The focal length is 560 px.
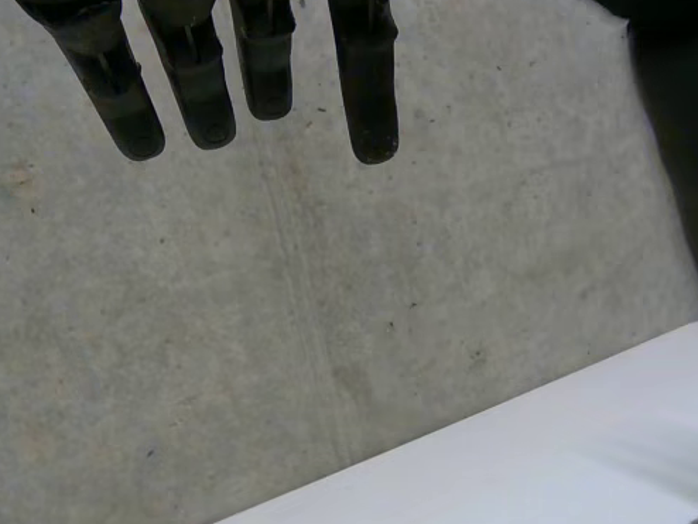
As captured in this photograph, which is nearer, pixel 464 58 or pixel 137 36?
pixel 137 36

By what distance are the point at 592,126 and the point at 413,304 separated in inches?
15.44

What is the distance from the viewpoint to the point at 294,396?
648 millimetres

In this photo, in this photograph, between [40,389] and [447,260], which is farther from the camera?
[447,260]

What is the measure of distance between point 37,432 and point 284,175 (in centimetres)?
37.2

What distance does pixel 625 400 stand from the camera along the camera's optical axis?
2.150 ft

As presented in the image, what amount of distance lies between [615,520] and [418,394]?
296mm

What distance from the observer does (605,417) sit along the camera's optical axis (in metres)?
0.629

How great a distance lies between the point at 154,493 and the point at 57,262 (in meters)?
0.265

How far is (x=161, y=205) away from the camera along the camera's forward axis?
60.4cm

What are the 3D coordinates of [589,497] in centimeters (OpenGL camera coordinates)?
(22.1, -21.7, -48.7)

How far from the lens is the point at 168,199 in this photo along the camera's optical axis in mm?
606

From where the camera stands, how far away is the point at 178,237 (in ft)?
1.996

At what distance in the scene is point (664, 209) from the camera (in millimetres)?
863

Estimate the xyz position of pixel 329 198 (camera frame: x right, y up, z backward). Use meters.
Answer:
(-0.022, 0.075, -0.669)

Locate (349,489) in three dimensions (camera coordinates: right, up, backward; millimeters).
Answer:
(1, -258, -614)

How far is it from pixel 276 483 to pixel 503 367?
0.339m

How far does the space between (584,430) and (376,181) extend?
382 mm

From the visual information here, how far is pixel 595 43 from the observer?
816 millimetres

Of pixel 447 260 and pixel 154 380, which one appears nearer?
pixel 154 380

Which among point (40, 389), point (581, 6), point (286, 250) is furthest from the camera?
point (581, 6)

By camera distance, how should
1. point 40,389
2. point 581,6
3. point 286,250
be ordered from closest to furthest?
point 40,389 → point 286,250 → point 581,6

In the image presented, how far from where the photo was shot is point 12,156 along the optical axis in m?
0.558
